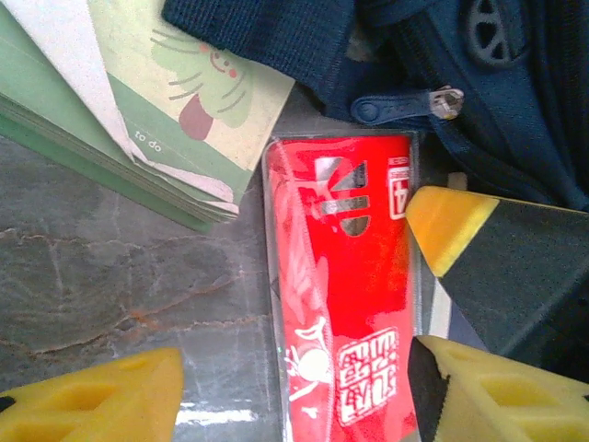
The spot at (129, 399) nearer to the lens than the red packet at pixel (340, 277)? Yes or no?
Yes
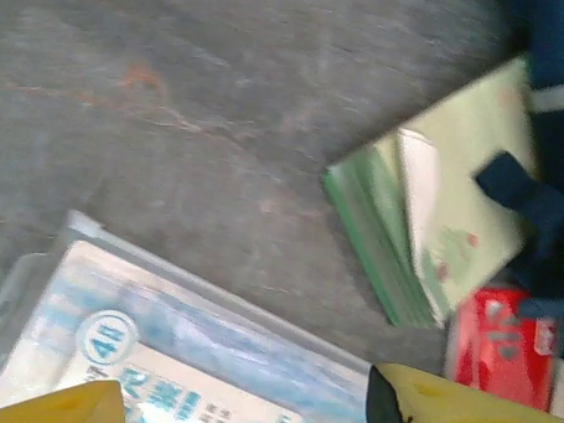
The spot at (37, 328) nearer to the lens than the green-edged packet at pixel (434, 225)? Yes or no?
Yes
